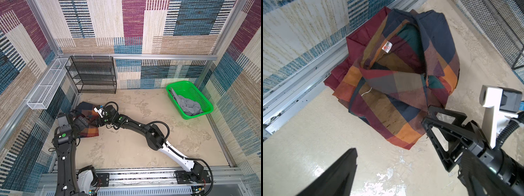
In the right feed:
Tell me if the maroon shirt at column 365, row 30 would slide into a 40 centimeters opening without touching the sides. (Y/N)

Y

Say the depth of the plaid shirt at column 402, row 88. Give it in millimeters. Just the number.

215

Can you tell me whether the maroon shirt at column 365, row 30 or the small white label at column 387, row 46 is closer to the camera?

small white label

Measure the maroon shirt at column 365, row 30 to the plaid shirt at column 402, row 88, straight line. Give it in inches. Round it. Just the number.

7

